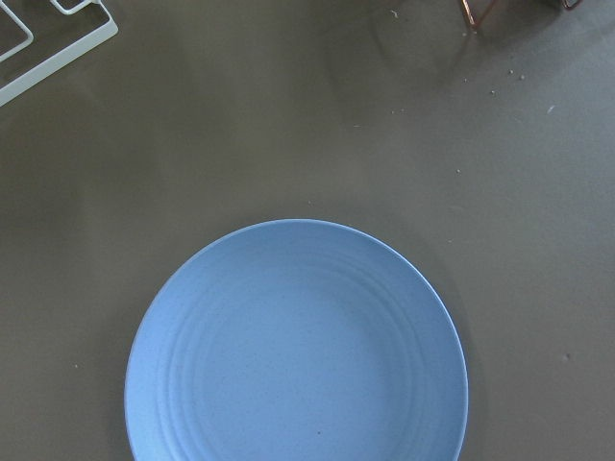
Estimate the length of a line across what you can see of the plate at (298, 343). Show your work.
Physical size: about 22.1 cm
Edges: (135, 340), (458, 340)
Size in the image = 458 - 135 = 323 px
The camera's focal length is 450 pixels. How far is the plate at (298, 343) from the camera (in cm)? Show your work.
Distance from the camera = focal length * physical size / size in the image = 450 * 22.1 / 323 = 30.8 cm
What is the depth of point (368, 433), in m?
0.32
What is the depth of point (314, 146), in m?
0.35
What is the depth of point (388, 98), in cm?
36.2
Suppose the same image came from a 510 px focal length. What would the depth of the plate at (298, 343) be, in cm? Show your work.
Distance from the camera = focal length * physical size / size in the image = 510 * 22.1 / 323 = 34.9 cm
